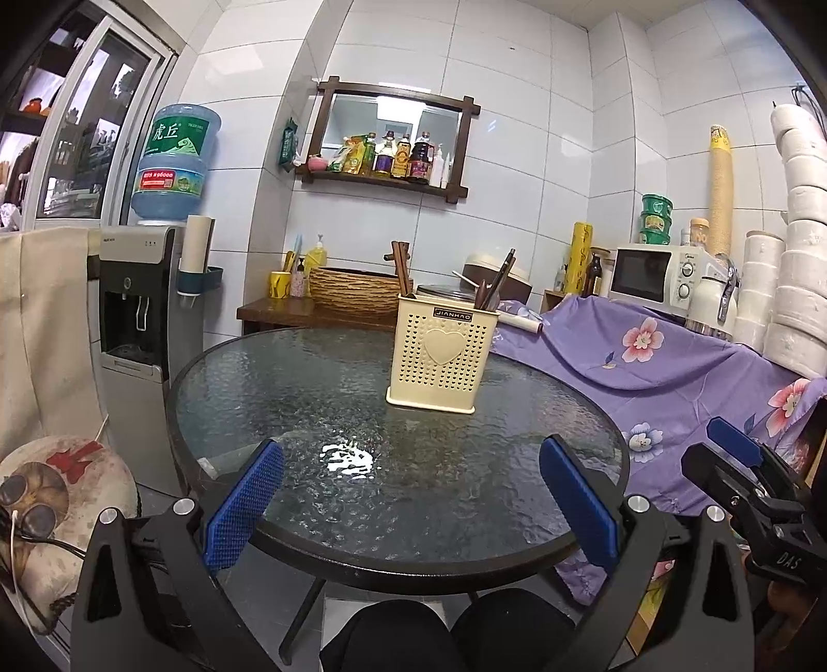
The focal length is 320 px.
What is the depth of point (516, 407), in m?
0.516
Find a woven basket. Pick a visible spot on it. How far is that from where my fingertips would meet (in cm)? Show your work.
Where the fingertips would meet: pixel (412, 430), depth ≈ 13.1 cm
Woven basket: pixel (346, 290), depth ≈ 98.5 cm
Ahead = object depth - fingertip depth = 98.5 - 13.1 = 85.4 cm
Right of the fingertips ≈ -21.3 cm
Down from the fingertips ≈ -21.8 cm
Straight-line distance = √(ahead² + right² + down²) = √(85.4² + (-21.3)² + (-21.8)²) = 90.7 cm
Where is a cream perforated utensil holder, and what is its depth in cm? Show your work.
Position in the image: (443, 339)
Edge pixels: (434, 409), (449, 301)
Span in pixels = √((449 - 434)² + (409 - 301)²) = 109 px
True span ≈ 15.9 cm
Distance = focal length × true span / span in pixels = 320 × 15.9 / 109 = 46.7 cm
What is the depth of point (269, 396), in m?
0.408
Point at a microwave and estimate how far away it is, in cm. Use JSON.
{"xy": [659, 278], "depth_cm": 85.0}
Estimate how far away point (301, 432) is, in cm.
34.1
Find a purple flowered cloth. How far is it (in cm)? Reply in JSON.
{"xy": [659, 379], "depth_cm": 67.4}
